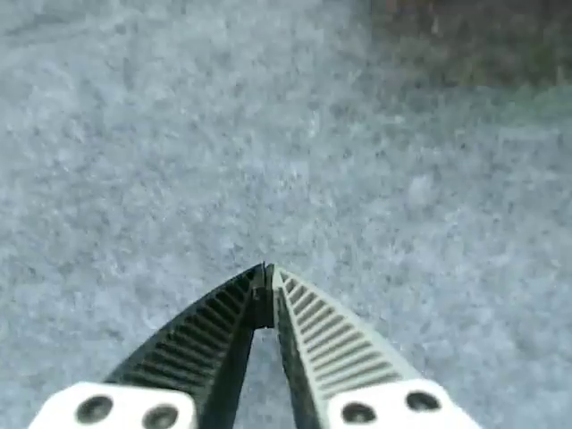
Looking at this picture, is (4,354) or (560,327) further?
(4,354)

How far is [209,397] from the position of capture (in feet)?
0.258

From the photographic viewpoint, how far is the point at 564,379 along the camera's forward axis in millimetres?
117

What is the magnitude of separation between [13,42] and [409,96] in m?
0.152

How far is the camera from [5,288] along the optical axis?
0.157 m

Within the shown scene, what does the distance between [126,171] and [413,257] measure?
0.342 ft

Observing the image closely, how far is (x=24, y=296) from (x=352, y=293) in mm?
125

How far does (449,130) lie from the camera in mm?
125

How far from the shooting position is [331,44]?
0.436ft

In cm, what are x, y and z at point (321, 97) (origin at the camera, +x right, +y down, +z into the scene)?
(1.2, -3.8, 13.3)

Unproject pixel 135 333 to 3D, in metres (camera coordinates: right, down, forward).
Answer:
(-0.054, 0.044, 0.146)

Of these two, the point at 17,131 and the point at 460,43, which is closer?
the point at 460,43

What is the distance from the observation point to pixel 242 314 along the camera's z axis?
0.347 feet

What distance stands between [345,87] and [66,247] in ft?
0.383

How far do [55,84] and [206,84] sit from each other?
61 mm

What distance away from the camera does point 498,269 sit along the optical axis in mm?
121

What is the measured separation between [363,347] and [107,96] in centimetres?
12.5

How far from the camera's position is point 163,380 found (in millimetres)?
82

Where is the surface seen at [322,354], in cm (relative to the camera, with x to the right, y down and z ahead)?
(0.8, 3.1, 8.8)

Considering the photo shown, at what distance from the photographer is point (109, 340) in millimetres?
148

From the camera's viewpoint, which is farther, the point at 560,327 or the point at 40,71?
the point at 40,71
